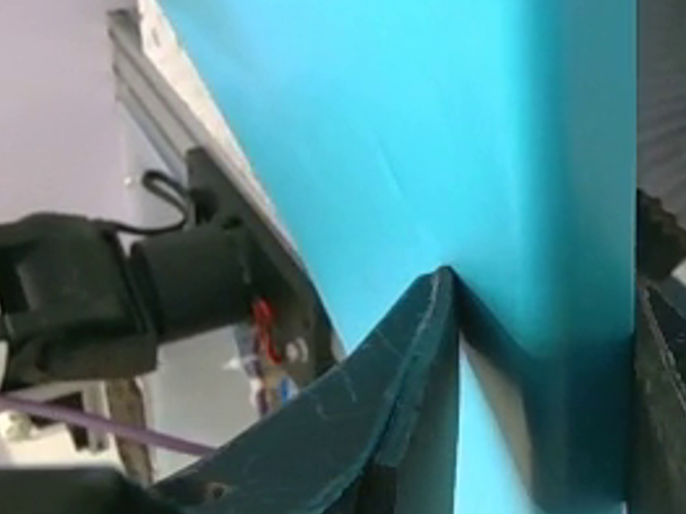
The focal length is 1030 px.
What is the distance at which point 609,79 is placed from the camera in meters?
0.100

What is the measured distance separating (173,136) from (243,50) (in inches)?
22.06

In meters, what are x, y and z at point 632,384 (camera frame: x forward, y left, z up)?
(0.121, -0.035, -0.016)

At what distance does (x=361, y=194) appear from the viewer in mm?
166

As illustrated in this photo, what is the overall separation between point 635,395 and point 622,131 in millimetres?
32

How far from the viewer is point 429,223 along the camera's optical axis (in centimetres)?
13.8

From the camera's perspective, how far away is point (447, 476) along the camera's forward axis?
0.114 metres

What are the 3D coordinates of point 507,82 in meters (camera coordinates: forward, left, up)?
(0.099, -0.016, 0.017)

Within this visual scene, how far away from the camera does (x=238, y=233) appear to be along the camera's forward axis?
618 millimetres

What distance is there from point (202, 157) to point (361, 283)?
501 mm

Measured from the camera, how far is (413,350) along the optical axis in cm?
11.2

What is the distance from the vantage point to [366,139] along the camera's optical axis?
0.497 ft

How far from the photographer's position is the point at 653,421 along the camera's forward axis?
96 mm

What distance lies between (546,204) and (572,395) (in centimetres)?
2.7

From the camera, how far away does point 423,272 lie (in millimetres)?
151

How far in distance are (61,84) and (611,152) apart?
0.782 metres

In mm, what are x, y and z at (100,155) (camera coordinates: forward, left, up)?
(885, 193, 84)

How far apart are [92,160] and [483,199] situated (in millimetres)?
801

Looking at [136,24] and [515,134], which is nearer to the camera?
[515,134]
